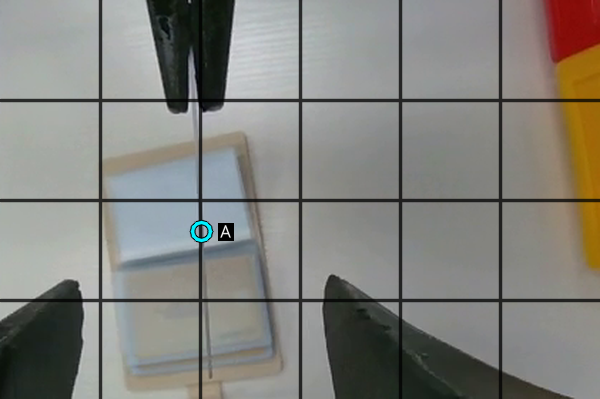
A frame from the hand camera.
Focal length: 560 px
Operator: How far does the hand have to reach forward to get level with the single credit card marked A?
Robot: roughly 14.9 cm
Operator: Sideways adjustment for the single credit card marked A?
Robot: left by 0.6 cm
